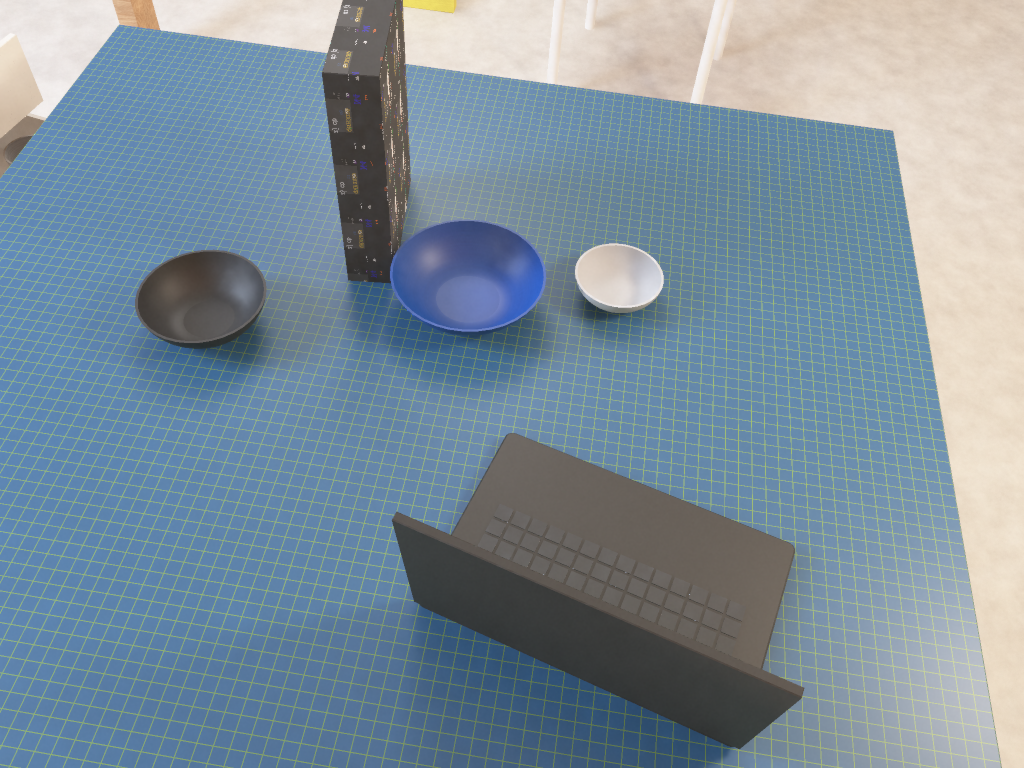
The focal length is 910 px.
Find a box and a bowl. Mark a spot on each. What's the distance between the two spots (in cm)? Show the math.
Box: at (369, 132), depth: about 95.7 cm
Bowl: at (201, 298), depth: about 109.9 cm
Gap in the image plane: about 27.7 cm
Depth gap = 109.9 - 95.7 = 14.2 cm
Total distance = sqrt(gap in the image plane^2 + depth gap^2) = sqrt(27.7^2 + 14.2^2) = 31.1 cm
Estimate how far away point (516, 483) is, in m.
0.95
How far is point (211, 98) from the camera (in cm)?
134.6
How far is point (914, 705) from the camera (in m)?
0.85
